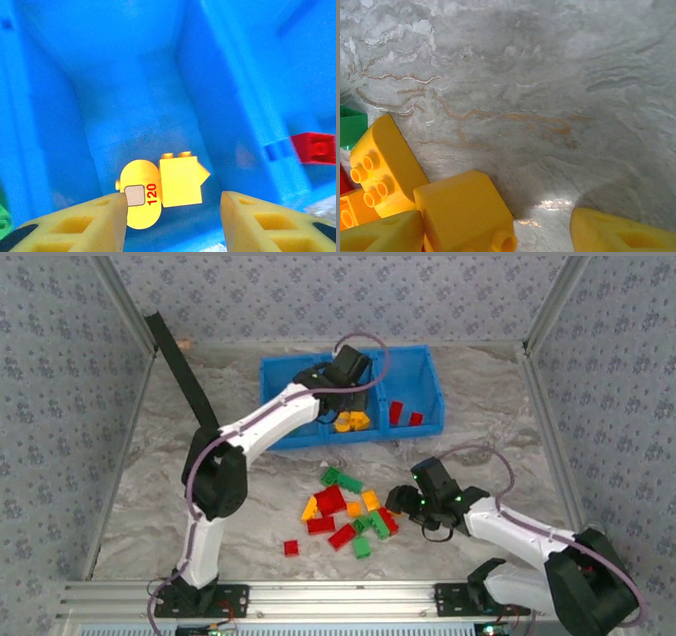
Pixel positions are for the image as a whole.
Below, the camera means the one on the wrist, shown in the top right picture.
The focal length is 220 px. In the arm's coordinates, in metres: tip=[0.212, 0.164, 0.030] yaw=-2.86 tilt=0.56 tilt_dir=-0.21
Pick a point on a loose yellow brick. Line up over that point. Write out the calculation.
Loose yellow brick: at (463, 218)
Where the gripper would land: (497, 220)
Offset right in the picture ≈ -0.009 m
Offset up in the picture ≈ 0.004 m
Picture right, in the arm's axes = (cos(yaw), sin(yaw)) = (cos(-2.86), sin(-2.86)) = (-0.961, -0.278)
Picture up, in the arm's axes = (-sin(yaw), cos(yaw)) = (0.278, -0.961)
Move = offset right × picture right + offset up × picture up = -0.009 × (-0.961, -0.278) + 0.004 × (0.278, -0.961) = (0.010, -0.001) m
Goal = tip + move = (0.212, 0.164) + (0.010, -0.001) = (0.222, 0.163) m
Distance to move = √(0.010² + (-0.001)²) = 0.010 m
Lined up before moving (within 0.02 m)? 0.010 < 0.02, so yes
